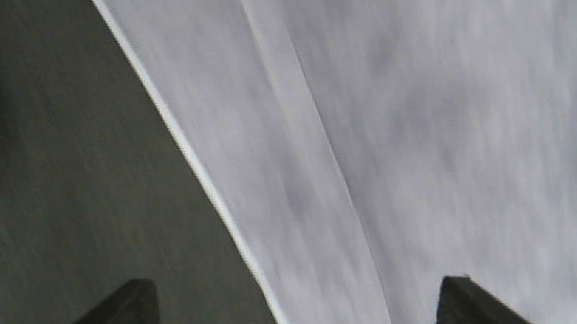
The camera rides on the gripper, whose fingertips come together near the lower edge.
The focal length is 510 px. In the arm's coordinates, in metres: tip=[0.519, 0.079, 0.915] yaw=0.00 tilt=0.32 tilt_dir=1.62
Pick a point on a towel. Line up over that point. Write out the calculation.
Towel: at (434, 121)
Spot straight below the gripper: (294, 221)
Error right in the picture ≈ 0.078 m
Error up in the picture ≈ 0.060 m
Picture right, in the arm's axes = (cos(yaw), sin(yaw)) = (cos(0.00), sin(0.00)) = (1.000, 0.000)
Picture up, in the arm's axes = (-sin(yaw), cos(yaw)) = (0.000, 1.000)
Move = error right × picture right + error up × picture up = 0.078 × (1.000, 0.000) + 0.060 × (0.000, 1.000) = (0.078, 0.060) m
Target = tip + move = (0.519, 0.079) + (0.078, 0.060) = (0.597, 0.139) m
Distance to move = √(0.078² + 0.060²) = 0.098 m
Lined up already (within 0.02 m)? 0.098 ≥ 0.02, so no
